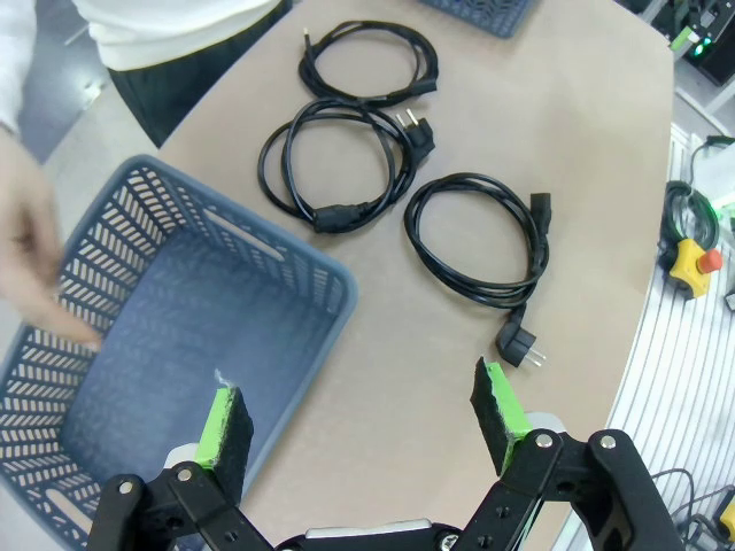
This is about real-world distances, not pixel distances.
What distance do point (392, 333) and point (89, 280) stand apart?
0.947ft

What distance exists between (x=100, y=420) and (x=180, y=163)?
29.7cm

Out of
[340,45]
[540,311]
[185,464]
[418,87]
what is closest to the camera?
[185,464]

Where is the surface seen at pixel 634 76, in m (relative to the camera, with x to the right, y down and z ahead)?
(0.451, -0.351, 0.547)

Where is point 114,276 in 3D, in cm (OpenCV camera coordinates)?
(-24.1, -0.6, 34.3)

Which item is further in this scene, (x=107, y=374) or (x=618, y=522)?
(x=107, y=374)

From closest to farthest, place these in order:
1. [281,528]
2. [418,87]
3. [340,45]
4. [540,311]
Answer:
[281,528], [540,311], [418,87], [340,45]

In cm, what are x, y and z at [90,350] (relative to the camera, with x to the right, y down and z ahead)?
(-28.0, 6.9, 34.8)

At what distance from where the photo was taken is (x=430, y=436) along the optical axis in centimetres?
37.9

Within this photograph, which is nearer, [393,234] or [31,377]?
[31,377]

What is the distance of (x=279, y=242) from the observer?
0.981 feet

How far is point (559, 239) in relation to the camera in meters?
0.447

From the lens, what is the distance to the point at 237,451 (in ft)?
0.385

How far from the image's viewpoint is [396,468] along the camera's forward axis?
0.368 meters

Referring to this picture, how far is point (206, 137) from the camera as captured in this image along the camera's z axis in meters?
0.444

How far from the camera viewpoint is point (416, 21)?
20.51 inches

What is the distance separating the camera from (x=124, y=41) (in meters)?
0.398

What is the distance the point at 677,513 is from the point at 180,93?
3.429 feet

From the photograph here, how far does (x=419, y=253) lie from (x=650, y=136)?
443 millimetres

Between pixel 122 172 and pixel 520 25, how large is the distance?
59.8 centimetres

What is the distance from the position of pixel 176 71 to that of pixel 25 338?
408 mm

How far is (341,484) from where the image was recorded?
1.182 ft

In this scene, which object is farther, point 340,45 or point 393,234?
point 340,45
